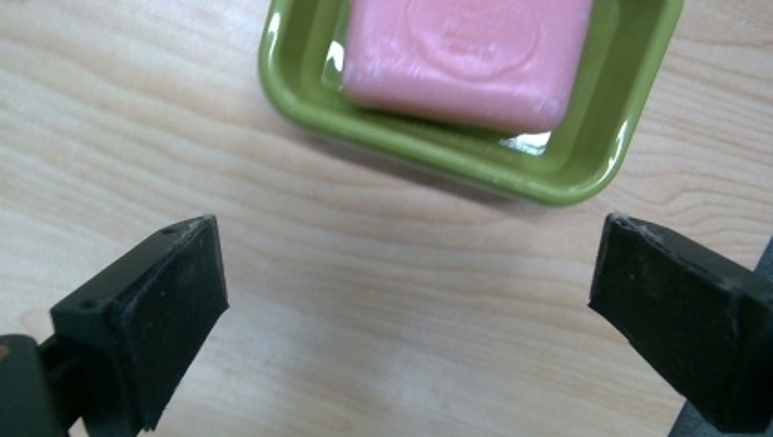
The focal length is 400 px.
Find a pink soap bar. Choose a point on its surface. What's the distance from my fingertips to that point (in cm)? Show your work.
Where the fingertips would meet: at (417, 241), depth ≈ 11.2 cm
Pink soap bar: at (465, 55), depth ≈ 12.3 cm
Ahead = object depth − fingertip depth = 12.3 − 11.2 = 1.1 cm
Right of the fingertips ≈ 1.6 cm
Down from the fingertips ≈ -5.7 cm
Total distance = √(ahead² + right² + down²) = √(1.1² + 1.6² + (-5.7)²) = 6.0 cm
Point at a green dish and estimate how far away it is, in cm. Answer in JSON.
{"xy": [438, 159], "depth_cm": 13.4}
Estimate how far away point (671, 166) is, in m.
0.172
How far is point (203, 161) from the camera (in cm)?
16.5
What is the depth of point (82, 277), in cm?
17.0
